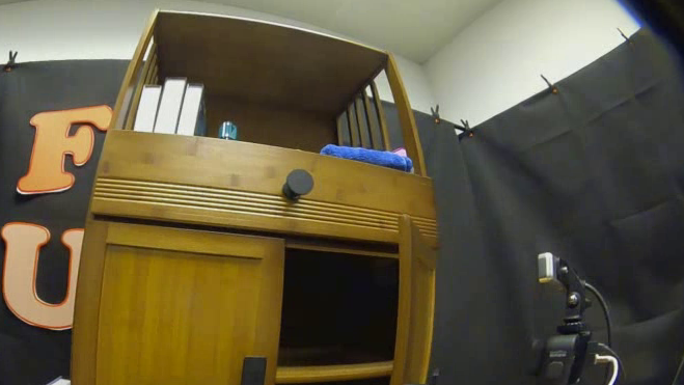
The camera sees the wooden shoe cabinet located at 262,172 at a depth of 18.6 inches.
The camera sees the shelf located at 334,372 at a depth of 17.6 inches.
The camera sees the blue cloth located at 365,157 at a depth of 23.5 inches.
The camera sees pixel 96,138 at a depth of 27.0 inches.
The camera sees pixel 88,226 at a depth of 13.0 inches.
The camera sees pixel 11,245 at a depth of 19.5 inches.
